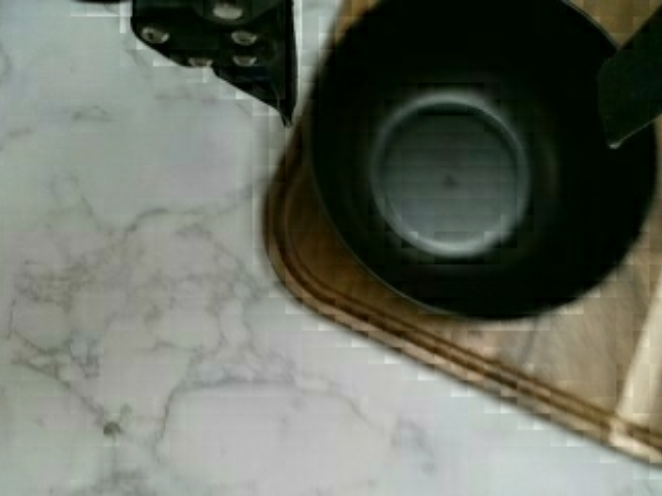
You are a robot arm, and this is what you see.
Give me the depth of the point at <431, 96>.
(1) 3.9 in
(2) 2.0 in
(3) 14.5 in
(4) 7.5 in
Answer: (3) 14.5 in
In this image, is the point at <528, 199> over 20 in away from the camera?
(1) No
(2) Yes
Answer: (1) No
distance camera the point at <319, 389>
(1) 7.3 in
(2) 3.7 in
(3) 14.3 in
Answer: (3) 14.3 in
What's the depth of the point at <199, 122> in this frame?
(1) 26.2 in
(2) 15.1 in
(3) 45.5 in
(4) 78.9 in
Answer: (2) 15.1 in
